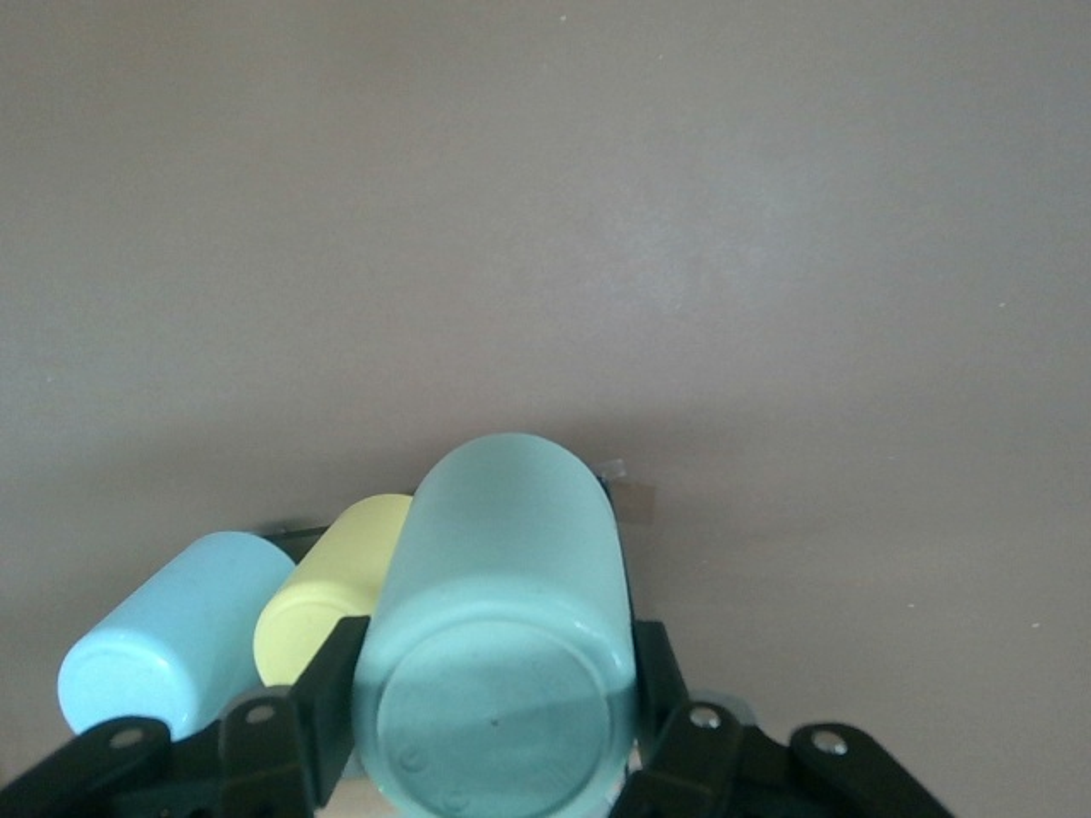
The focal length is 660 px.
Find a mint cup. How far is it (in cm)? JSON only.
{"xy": [496, 633], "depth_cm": 12.0}
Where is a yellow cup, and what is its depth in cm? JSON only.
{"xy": [333, 588], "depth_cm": 24.4}
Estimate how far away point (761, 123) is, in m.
0.36
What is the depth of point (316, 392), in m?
0.40
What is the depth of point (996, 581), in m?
0.37
